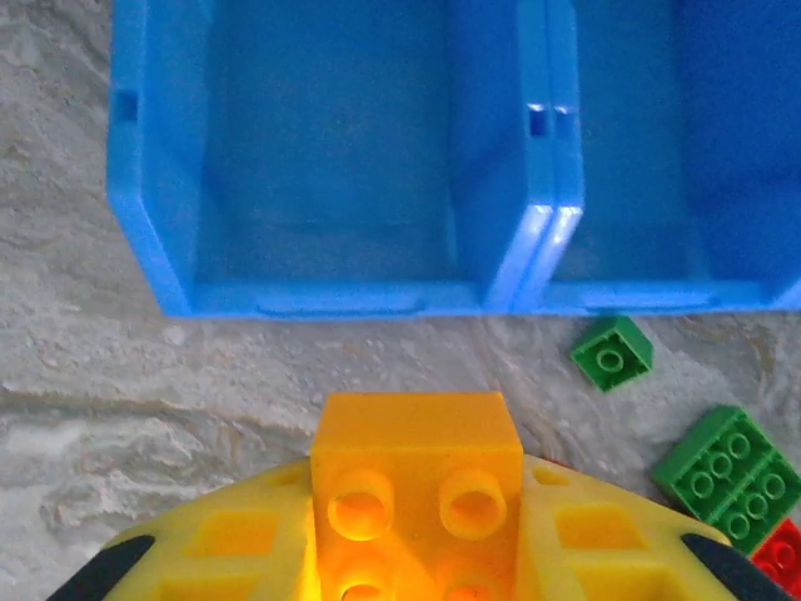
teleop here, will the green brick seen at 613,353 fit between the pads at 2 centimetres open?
No

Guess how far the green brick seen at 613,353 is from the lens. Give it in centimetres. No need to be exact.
Roughly 27 centimetres.

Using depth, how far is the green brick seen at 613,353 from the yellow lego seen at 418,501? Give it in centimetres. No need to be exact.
I get 22 centimetres.

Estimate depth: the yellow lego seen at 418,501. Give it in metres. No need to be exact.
I'd say 0.08 metres.

